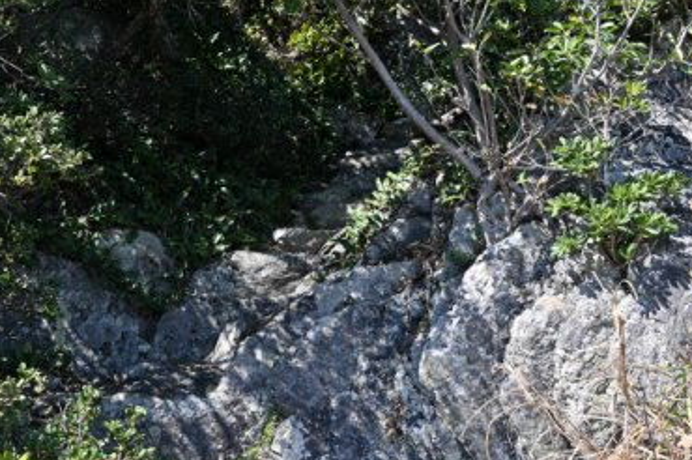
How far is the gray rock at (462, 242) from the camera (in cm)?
576.8
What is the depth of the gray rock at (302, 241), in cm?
674.2
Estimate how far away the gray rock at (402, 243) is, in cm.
609.0
